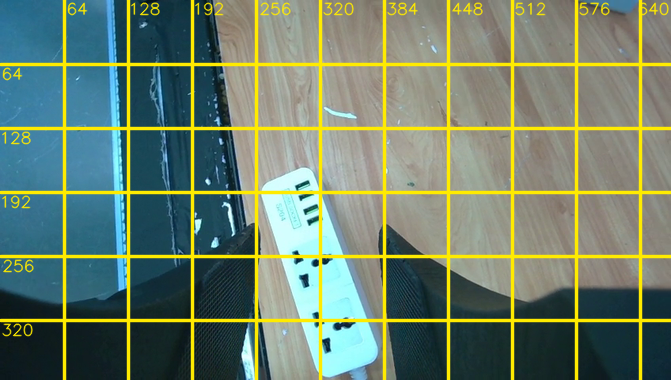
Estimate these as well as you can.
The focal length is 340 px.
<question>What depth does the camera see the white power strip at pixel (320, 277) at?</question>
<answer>Around 26.2 cm.</answer>
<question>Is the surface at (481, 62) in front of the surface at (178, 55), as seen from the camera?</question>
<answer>Yep.</answer>
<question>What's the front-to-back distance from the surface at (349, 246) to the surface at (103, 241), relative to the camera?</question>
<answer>Around 5.3 cm.</answer>
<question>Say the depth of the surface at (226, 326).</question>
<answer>Around 10.1 cm.</answer>
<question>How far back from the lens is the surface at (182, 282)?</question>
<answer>Around 8.4 cm.</answer>
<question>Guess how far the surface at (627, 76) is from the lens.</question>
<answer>Around 27.6 cm.</answer>
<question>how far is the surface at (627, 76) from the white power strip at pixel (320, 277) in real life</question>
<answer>Around 29.7 cm.</answer>
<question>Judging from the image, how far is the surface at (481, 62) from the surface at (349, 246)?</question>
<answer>Around 20.3 cm.</answer>
